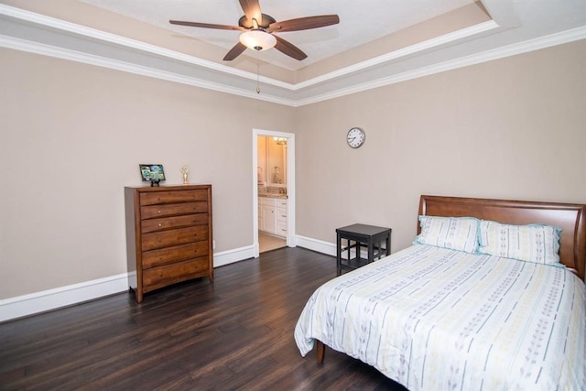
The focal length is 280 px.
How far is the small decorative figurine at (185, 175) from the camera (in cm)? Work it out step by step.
Endpoints: (184, 164), (185, 184)
True span ≈ 27.2 cm
Span in pixels = sqrt((185 - 184)^2 + (184 - 164)^2) = 20 px
Distance from the camera = focal length * true span / span in pixels = 280 * 27.2 / 20 = 380.8 cm
